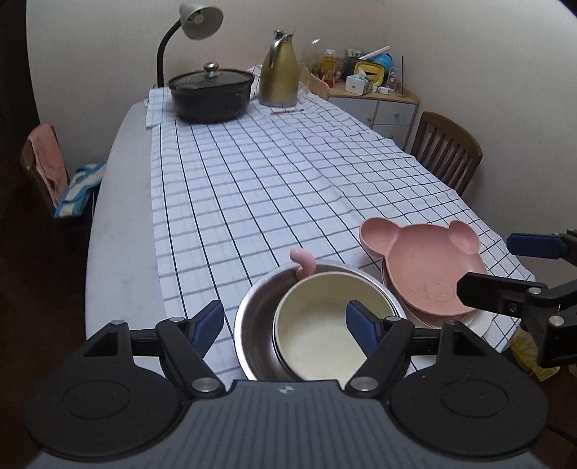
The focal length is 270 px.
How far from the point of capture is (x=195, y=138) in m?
0.656

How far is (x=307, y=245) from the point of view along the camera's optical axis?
42.3 centimetres

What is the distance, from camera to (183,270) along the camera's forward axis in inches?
14.41

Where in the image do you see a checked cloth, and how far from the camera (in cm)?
[271, 188], 52.2 cm

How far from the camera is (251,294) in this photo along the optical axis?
29.0 cm

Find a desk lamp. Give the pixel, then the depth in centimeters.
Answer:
(196, 25), 63.8 centimeters

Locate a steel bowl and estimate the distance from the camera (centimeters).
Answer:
[252,324], 28.0 centimeters

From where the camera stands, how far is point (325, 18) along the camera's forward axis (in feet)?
3.293

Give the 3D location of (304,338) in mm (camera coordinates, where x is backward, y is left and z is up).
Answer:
(-268, -19, -101)

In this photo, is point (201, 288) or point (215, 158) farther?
point (215, 158)

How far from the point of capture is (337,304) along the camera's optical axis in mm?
278

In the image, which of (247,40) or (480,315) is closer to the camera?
(480,315)

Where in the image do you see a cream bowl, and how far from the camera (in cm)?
(320, 324), 27.7 cm

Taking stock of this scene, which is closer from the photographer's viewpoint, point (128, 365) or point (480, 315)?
point (128, 365)

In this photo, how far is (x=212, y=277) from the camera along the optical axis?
1.188 feet

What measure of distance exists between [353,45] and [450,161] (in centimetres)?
81.1

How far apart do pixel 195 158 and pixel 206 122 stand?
8.43 inches

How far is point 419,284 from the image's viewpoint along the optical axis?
0.354m

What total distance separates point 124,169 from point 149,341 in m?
0.596

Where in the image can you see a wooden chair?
[447, 152]

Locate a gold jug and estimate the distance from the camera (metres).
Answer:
[279,77], 0.803 metres

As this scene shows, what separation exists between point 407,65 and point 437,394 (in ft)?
5.354

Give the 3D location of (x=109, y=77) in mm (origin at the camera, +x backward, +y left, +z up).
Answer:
(-820, 762, 706)
